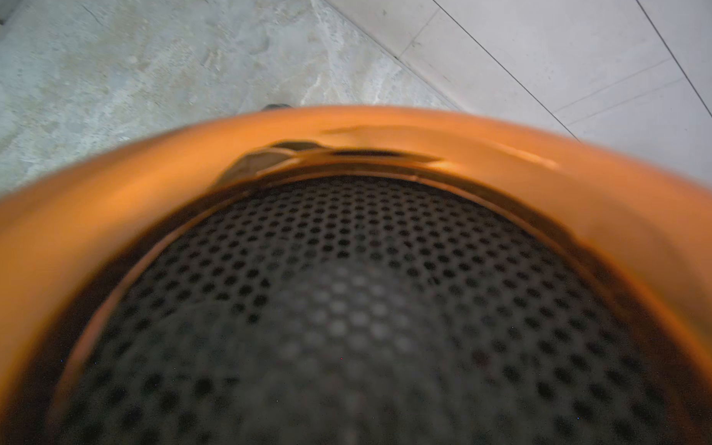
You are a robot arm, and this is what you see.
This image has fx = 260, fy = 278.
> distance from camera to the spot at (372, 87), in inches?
Estimated at 13.8 in.
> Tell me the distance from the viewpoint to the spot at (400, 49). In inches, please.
Approximately 15.0 in.
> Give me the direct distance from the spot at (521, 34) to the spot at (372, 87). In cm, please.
I get 21.3 cm.
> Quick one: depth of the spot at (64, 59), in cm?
It's roughly 21.6 cm from the lens.
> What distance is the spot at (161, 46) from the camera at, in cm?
That's 24.8 cm.
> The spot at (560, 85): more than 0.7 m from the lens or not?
No
